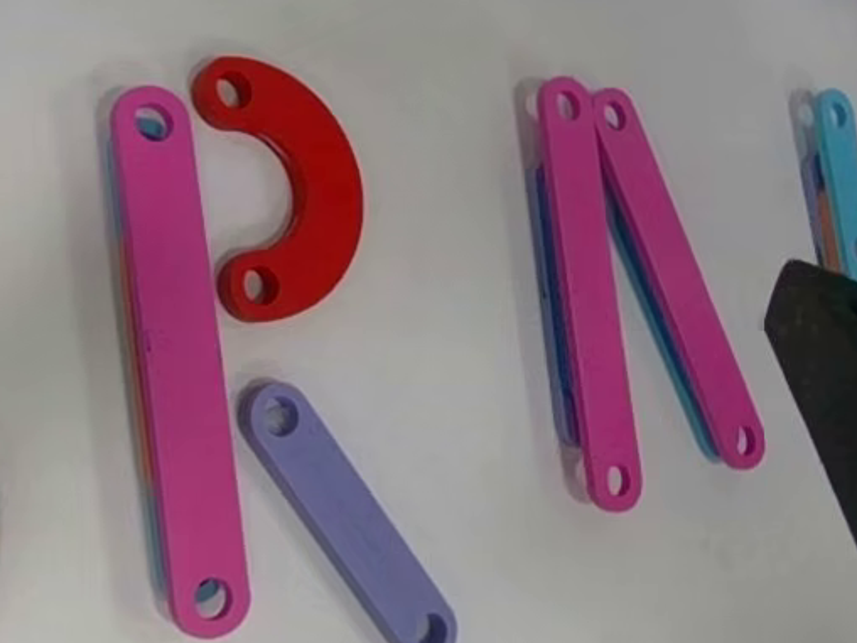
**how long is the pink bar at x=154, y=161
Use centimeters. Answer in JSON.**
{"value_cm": 13.1}

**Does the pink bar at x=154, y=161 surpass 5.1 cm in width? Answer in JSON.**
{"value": false}

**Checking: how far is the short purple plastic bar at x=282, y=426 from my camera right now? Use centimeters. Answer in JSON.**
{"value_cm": 27.8}

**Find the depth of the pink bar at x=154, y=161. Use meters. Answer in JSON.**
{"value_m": 0.261}

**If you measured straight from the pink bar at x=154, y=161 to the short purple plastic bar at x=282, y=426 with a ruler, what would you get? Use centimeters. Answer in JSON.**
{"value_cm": 7.4}

